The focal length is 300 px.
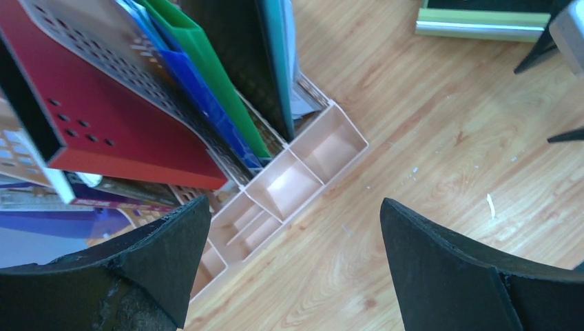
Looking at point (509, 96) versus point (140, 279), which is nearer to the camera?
point (140, 279)

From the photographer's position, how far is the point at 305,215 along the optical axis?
45.5 centimetres

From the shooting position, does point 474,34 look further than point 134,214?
No

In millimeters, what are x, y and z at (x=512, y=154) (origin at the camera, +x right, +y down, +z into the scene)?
(288, -18, 395)

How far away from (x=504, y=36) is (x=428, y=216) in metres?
0.249

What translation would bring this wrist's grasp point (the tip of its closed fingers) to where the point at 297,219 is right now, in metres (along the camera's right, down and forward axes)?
(0.001, 0.061, 0.308)

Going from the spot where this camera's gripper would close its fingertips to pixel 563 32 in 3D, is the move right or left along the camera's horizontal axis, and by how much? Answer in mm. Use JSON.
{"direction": "right", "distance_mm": 159}

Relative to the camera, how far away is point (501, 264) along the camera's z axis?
0.232 feet

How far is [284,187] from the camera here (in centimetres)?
44.7

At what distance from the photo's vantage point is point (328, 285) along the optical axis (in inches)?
16.94

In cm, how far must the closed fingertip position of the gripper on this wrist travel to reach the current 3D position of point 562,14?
19.0

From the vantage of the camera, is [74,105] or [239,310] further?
[239,310]

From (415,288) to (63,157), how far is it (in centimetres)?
21.5

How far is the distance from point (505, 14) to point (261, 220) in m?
0.413

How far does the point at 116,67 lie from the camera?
0.352 meters

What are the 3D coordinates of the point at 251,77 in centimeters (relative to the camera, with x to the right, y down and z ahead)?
(-6.0, -11.9, 38.9)

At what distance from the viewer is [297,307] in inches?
17.22

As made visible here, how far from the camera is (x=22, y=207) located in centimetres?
38.3

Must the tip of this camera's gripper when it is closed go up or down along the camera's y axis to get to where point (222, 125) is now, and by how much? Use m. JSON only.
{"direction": "up", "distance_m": 0.056}

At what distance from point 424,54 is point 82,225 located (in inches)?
23.19

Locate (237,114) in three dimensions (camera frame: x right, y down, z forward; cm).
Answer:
(-5.2, -4.7, 25.9)

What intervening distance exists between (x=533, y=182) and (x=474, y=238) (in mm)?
105

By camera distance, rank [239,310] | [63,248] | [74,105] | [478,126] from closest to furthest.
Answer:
[74,105] < [478,126] < [239,310] < [63,248]

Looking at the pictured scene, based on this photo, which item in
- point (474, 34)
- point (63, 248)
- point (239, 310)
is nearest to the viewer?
point (474, 34)

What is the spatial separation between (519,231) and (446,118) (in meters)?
0.175

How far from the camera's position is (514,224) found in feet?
1.255

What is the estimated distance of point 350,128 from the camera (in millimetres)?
418
